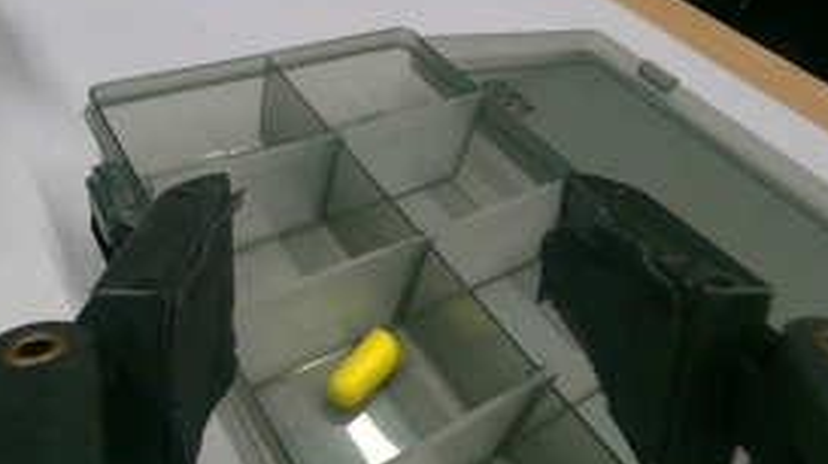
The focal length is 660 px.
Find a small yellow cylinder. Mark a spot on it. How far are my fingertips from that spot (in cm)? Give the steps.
Where the fingertips would meet: pixel (390, 229), depth ≈ 11.2 cm
Small yellow cylinder: pixel (374, 359), depth ≈ 18.4 cm
Ahead = object depth − fingertip depth = 18.4 − 11.2 = 7.2 cm
Right of the fingertips ≈ 0.1 cm
Down from the fingertips ≈ 4.2 cm
Straight-line distance = √(ahead² + right² + down²) = √(7.2² + 0.1² + 4.2²) = 8.3 cm
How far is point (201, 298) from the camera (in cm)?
7.6
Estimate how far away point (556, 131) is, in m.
0.29
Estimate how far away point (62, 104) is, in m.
0.27
